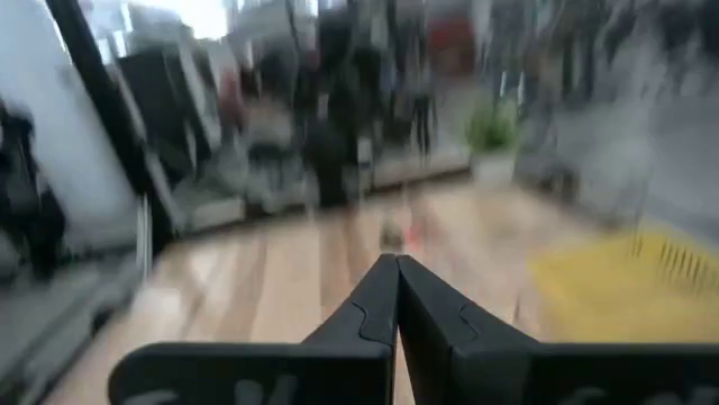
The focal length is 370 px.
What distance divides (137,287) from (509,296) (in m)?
0.586

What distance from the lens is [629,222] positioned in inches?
18.70

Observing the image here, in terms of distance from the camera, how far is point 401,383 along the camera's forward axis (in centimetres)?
33.9

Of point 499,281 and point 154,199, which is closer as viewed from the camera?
point 499,281

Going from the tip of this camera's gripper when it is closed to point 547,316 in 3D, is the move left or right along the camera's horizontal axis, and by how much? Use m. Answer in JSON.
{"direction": "right", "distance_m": 0.184}

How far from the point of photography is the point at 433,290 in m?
0.080

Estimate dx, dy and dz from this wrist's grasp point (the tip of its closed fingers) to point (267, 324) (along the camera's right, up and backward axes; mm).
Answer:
(-127, -132, -349)

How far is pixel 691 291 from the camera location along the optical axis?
0.350 m

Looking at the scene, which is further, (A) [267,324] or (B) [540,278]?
(A) [267,324]

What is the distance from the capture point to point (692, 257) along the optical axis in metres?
0.350

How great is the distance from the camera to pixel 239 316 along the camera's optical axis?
19.07 inches

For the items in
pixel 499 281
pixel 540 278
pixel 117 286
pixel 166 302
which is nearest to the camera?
pixel 540 278

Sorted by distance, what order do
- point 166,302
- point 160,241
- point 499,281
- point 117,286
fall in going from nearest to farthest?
point 499,281
point 166,302
point 117,286
point 160,241

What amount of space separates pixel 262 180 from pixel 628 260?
2.212 ft

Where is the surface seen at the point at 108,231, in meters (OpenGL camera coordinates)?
(-0.553, -0.058, -0.792)

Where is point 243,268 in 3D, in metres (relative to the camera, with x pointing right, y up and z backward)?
(-0.194, -0.106, -0.603)

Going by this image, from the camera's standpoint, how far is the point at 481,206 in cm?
63.5

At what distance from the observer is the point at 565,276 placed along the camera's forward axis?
38.9 centimetres

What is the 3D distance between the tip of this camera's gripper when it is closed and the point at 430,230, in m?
0.498

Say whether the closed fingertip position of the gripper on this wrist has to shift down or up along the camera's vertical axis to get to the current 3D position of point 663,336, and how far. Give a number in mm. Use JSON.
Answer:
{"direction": "down", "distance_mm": 100}

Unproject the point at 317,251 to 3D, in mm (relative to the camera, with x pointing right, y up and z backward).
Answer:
(-72, -78, -606)

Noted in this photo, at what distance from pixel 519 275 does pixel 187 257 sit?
579mm

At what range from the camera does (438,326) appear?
6.5 centimetres

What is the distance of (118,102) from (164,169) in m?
0.143

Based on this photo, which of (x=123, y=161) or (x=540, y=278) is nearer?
(x=540, y=278)

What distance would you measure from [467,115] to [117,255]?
29.89 inches

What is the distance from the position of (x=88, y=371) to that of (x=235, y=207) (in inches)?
17.37
